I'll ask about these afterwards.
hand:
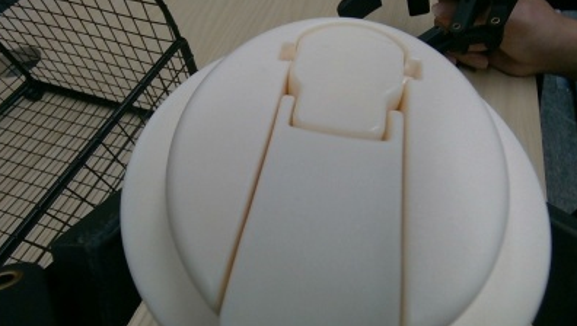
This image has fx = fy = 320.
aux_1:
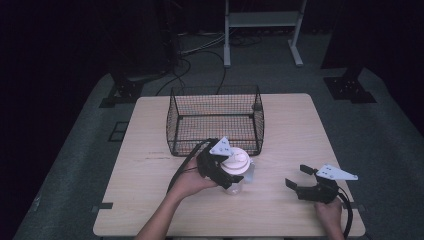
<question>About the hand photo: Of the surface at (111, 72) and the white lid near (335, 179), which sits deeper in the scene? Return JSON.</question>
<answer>{"answer": "surface at (111, 72)"}</answer>
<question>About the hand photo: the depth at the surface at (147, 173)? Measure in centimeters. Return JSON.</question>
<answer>{"answer_cm": 6.9}</answer>
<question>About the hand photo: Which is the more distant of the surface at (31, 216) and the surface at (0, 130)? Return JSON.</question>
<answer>{"answer": "surface at (0, 130)"}</answer>
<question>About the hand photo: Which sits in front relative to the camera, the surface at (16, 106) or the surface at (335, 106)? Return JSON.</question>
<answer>{"answer": "surface at (335, 106)"}</answer>
